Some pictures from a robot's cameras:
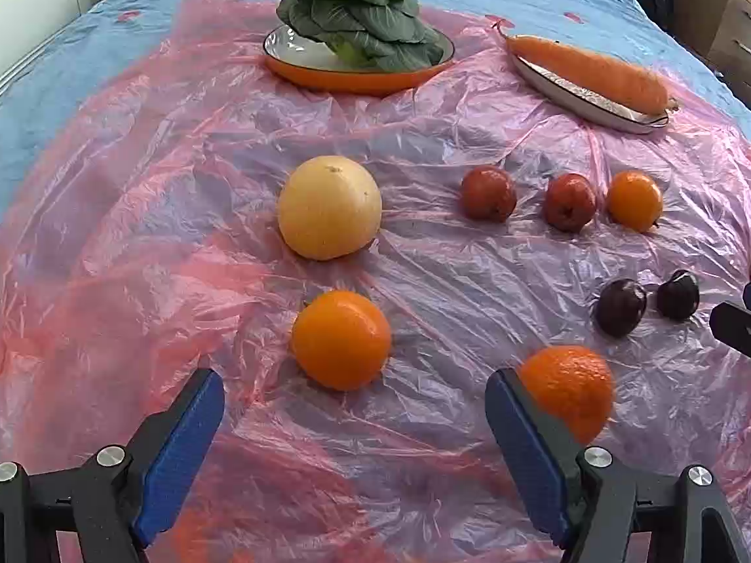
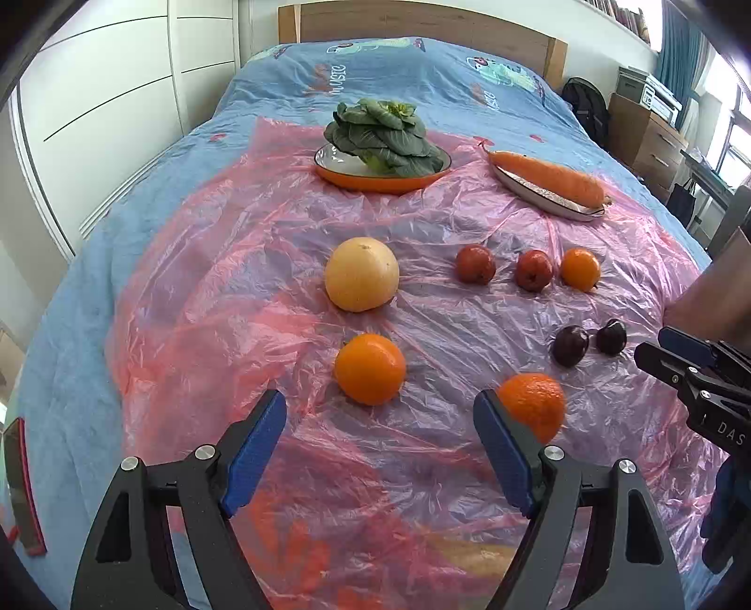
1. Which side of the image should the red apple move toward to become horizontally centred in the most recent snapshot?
left
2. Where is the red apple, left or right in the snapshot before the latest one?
right
